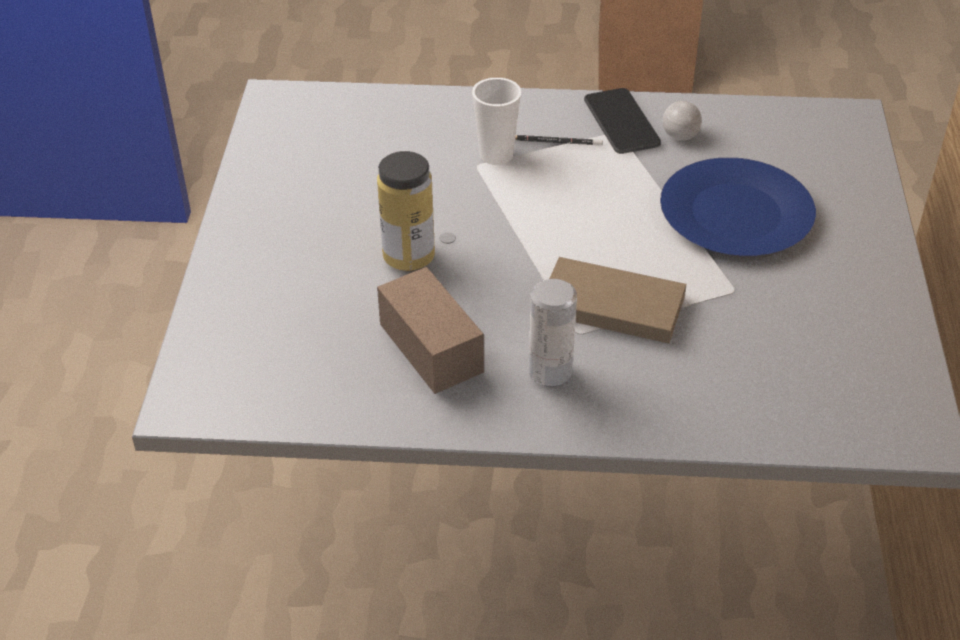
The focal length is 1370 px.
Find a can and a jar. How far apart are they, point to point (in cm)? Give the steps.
Can: pixel (552, 332), depth: about 157.8 cm
Jar: pixel (406, 210), depth: about 171.9 cm
Gap across the image: about 23.2 cm
Depth gap = 171.9 - 157.8 = 14.1 cm
Straight-line distance = sqrt(gap across the image^2 + depth gap^2) = sqrt(23.2^2 + 14.1^2) = 27.1 cm
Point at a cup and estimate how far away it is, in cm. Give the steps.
Location: (496, 118)
Edges: (496, 78), (496, 164)
Size in the image = 164 - 78 = 86 px
Physical size: about 12.0 cm
Distance from the camera = focal length * physical size / size in the image = 1370 * 12.0 / 86 = 191.2 cm
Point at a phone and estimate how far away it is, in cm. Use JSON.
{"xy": [622, 120], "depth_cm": 201.6}
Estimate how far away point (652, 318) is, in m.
1.694
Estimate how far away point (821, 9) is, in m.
3.684
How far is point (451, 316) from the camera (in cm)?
163.9
